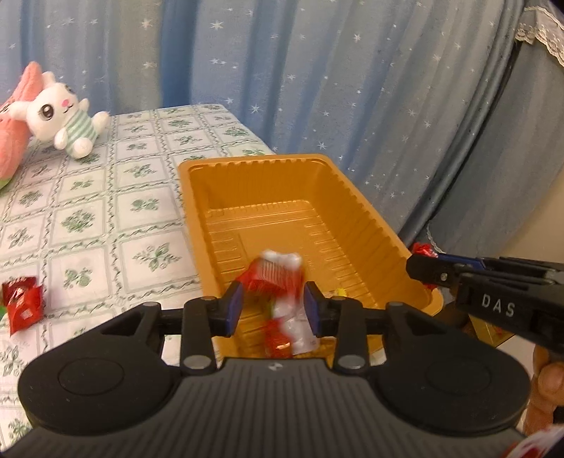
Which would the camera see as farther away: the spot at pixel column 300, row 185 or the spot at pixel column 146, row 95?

the spot at pixel column 146, row 95

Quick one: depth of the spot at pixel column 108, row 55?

roughly 481 millimeters

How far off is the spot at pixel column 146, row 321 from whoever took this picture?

roughly 78 millimeters

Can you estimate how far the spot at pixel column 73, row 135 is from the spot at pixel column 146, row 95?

roughly 255 millimeters

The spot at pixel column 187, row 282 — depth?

roughly 258 millimeters

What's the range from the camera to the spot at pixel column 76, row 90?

roughly 493 millimeters

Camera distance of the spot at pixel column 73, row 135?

roughly 333 millimeters

